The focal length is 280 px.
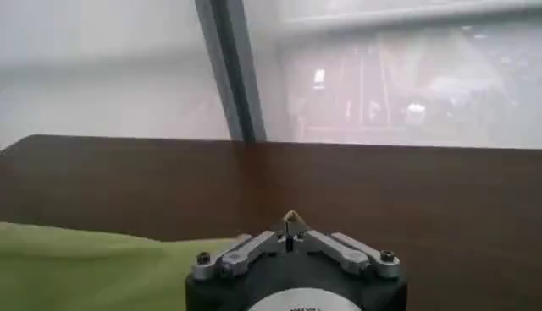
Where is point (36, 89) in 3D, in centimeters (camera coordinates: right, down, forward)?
(-68.4, -20.4, 79.0)

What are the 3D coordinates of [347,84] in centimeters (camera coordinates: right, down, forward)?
(16.5, -16.5, 60.9)

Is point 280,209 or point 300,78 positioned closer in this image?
point 280,209

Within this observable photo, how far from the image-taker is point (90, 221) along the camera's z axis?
0.42m

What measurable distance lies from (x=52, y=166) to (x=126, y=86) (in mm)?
264

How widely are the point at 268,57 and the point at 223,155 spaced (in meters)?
0.25

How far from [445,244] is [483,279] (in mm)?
46

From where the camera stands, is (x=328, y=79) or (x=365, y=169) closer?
(x=365, y=169)

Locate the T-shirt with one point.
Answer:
(85, 271)

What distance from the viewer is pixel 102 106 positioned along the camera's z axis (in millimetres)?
779

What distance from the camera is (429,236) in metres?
0.32

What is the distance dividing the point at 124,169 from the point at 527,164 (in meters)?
0.67

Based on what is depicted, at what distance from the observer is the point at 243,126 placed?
72.6 centimetres

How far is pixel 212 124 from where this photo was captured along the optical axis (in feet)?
2.44

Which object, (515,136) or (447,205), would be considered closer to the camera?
(447,205)

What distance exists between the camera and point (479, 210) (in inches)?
13.53

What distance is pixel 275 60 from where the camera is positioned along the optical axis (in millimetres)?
618

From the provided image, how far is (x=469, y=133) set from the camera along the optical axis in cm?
60.0
